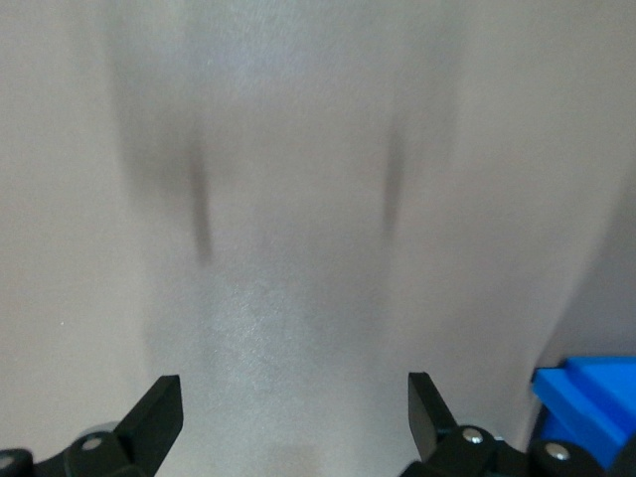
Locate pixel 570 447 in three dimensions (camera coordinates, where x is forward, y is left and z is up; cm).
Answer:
(9.4, -6.2, -5.2)

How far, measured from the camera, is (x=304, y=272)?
211 mm

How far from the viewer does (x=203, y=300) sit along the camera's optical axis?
208mm

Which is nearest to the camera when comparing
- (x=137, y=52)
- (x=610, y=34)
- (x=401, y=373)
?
(x=137, y=52)

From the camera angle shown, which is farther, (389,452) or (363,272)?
(389,452)

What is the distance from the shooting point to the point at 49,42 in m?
0.160

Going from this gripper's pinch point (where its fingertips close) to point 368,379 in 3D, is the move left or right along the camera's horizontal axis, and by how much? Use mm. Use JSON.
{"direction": "right", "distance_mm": 41}

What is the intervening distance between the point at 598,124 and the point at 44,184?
0.921 ft

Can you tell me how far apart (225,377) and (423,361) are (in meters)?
0.123

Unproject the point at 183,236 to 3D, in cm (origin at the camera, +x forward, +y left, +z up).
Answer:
(19.5, 7.0, 0.2)

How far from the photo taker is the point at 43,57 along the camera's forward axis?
161 millimetres

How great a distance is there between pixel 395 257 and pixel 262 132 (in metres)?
0.097

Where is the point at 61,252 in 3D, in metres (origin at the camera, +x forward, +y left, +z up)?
(0.190, 0.129, -0.006)

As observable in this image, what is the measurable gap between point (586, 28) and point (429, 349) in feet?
0.621

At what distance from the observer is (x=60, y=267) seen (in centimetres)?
19.2

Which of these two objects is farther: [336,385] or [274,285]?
[336,385]

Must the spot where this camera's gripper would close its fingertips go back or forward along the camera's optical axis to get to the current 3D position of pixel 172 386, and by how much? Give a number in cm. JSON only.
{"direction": "back", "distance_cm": 2.3}

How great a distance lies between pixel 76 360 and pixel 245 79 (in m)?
0.177

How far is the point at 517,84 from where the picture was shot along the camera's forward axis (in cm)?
19.0

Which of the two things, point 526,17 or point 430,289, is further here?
point 430,289

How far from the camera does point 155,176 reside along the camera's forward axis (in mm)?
183

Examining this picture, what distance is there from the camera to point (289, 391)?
236mm

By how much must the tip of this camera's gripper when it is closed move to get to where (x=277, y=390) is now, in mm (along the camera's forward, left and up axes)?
(71, 15, -32)

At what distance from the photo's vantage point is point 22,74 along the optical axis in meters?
0.162

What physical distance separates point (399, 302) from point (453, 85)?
120mm

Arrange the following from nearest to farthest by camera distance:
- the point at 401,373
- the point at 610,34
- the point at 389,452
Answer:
the point at 610,34, the point at 401,373, the point at 389,452

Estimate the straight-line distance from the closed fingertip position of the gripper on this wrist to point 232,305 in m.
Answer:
0.065
